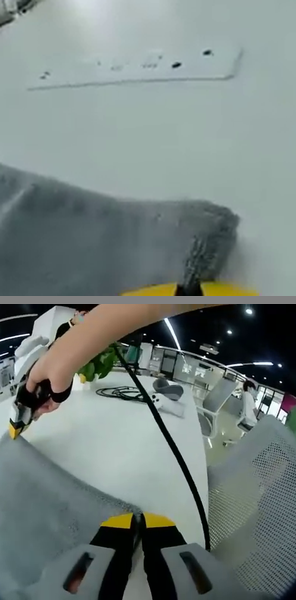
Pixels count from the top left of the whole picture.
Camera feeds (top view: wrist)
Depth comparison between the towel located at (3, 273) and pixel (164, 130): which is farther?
pixel (164, 130)
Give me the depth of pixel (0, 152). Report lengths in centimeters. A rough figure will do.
about 31 centimeters
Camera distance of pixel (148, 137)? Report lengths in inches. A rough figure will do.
about 9 inches
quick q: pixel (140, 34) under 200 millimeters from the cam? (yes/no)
no
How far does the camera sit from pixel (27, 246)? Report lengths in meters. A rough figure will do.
about 0.18 meters
